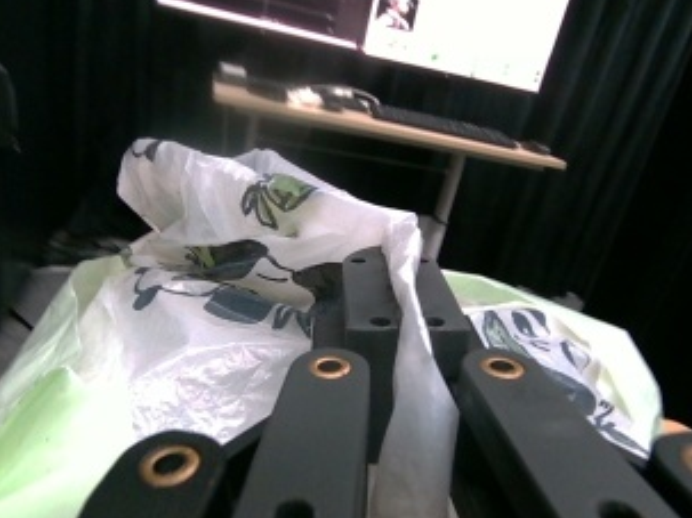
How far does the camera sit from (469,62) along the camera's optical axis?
5.173 ft

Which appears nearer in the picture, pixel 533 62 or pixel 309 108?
pixel 309 108

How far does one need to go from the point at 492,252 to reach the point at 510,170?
378 millimetres

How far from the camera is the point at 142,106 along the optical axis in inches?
67.11

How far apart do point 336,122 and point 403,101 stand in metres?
0.66

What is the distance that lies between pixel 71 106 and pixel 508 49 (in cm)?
142.9

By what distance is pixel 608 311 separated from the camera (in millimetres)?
1307

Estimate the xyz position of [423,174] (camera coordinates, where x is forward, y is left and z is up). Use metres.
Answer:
(1.848, -0.287, 0.313)

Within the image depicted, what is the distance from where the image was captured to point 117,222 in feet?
6.11

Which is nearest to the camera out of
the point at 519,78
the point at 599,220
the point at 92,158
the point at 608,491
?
the point at 608,491

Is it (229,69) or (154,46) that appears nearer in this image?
(229,69)

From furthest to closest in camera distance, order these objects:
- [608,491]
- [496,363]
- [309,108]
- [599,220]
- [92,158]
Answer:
[599,220], [92,158], [309,108], [496,363], [608,491]

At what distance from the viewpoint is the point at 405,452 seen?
2.87 inches

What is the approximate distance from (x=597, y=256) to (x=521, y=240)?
41.4cm

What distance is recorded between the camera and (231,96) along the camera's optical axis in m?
1.18

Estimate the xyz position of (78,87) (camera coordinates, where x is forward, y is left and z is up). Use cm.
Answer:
(162.0, 88.5, 56.7)

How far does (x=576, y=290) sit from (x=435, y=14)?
1.53 meters

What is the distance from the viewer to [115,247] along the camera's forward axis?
1817 mm

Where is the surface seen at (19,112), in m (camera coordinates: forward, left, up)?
(1.228, 0.823, 0.368)

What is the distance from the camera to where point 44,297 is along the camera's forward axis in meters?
1.49

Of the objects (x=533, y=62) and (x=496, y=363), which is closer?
(x=496, y=363)

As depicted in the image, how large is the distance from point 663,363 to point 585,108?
116.1cm

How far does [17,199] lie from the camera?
1.29 m
